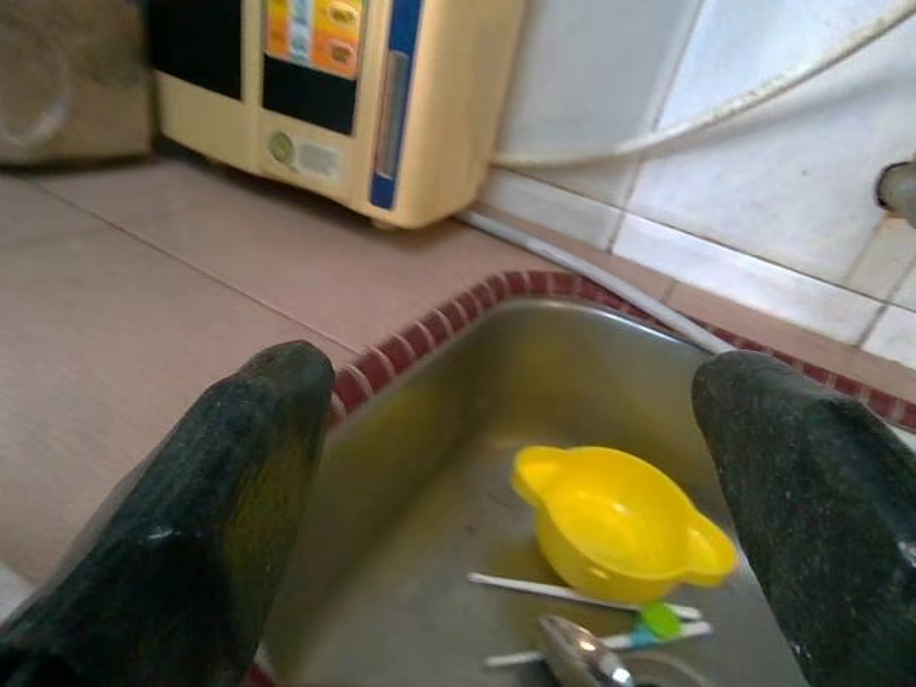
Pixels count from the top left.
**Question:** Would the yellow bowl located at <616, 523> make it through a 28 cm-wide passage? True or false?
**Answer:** true

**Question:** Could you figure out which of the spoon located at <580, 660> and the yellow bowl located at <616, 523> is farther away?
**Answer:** the yellow bowl

